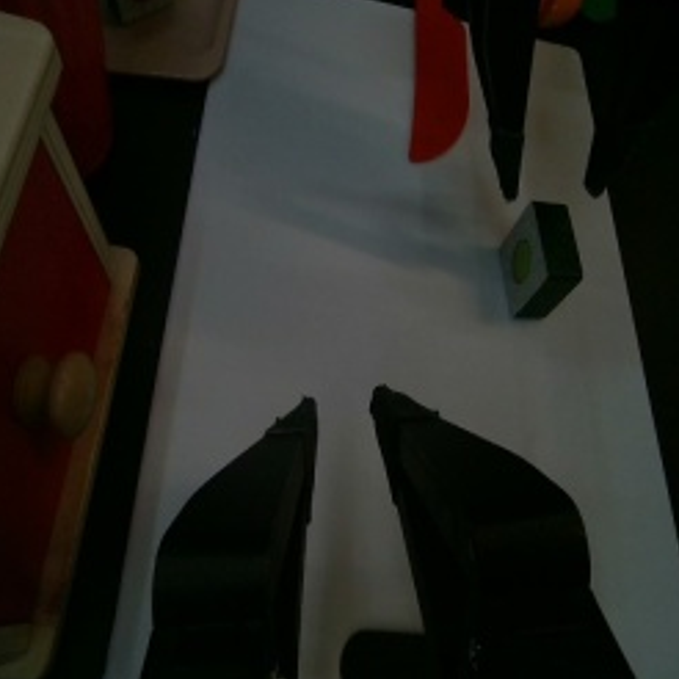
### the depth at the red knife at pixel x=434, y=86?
0.295m

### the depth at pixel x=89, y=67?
0.208m

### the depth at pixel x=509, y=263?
0.251m

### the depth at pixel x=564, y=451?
0.229m

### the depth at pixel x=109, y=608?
0.177m

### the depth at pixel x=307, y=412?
0.127m

